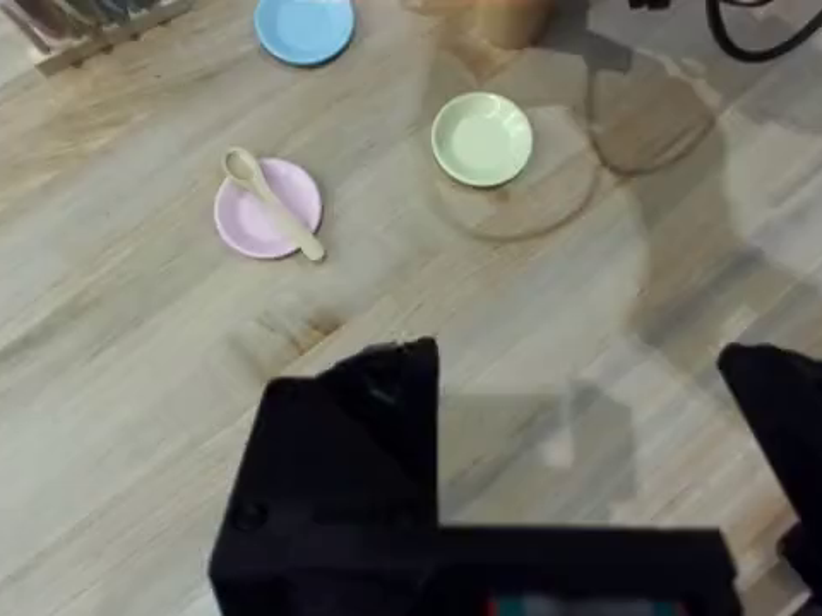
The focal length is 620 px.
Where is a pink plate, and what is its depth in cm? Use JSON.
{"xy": [249, 226], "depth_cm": 47.1}
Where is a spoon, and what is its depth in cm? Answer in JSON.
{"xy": [278, 202], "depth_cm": 47.2}
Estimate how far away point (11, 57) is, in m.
0.495
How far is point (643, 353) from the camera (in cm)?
46.9
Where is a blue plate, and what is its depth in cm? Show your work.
Position in the image: (305, 28)
Edge pixels: (256, 33), (353, 33)
Size in the image = 353 - 256 = 97 px
True size ≈ 7.8 cm
Depth = focal length * true size / size in the image = 620 * 7.8 / 97 = 49.9 cm
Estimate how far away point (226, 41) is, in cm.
50.7
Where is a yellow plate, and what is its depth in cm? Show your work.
Position in the image: (482, 139)
Edge pixels: (430, 139), (533, 139)
Size in the image = 533 - 430 = 103 px
True size ≈ 8.1 cm
Depth = focal length * true size / size in the image = 620 * 8.1 / 103 = 48.8 cm
